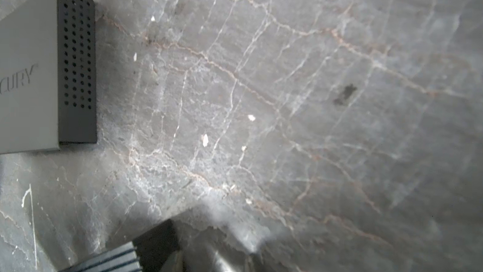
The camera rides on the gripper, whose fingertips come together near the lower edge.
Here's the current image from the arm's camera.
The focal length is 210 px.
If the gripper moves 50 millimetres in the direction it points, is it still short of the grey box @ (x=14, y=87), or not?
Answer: yes
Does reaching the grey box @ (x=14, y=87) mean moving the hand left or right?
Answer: left
